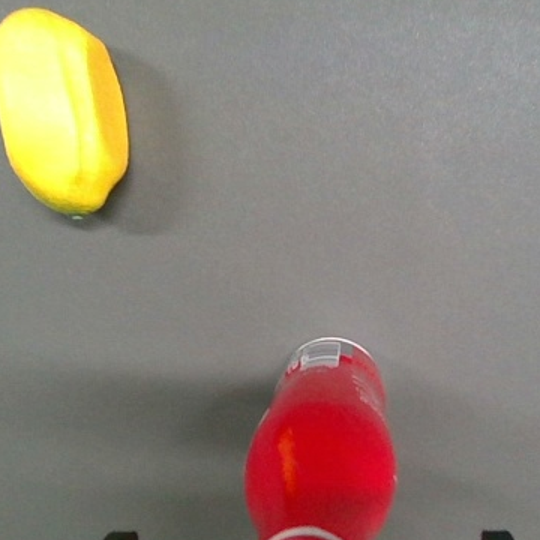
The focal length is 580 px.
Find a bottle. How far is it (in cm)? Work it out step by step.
Position in the image: (321, 462)
Endpoints: (249, 509), (385, 514)
Size in the image = sqrt((385 - 249)**2 + (514 - 509)**2) = 136 px
Physical size ~ 3.9 cm
Distance = focal length * physical size / size in the image = 580 * 3.9 / 136 = 16.6 cm
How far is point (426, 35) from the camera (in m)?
0.263
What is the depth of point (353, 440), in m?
0.176
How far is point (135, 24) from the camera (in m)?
0.262
